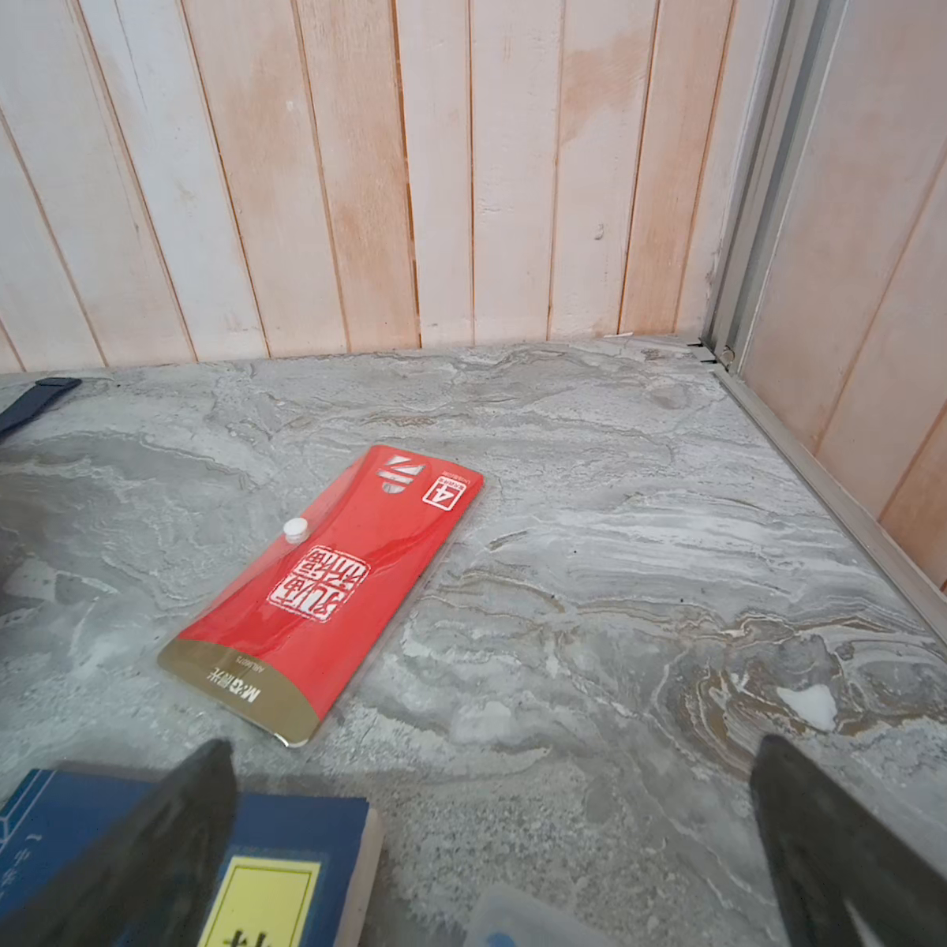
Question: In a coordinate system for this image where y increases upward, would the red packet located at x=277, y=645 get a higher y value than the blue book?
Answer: Yes

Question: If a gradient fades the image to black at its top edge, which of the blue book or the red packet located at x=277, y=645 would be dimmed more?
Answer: The red packet

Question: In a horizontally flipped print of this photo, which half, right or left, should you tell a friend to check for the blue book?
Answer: Right

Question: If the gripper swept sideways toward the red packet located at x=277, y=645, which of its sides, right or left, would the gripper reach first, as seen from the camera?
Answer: Right

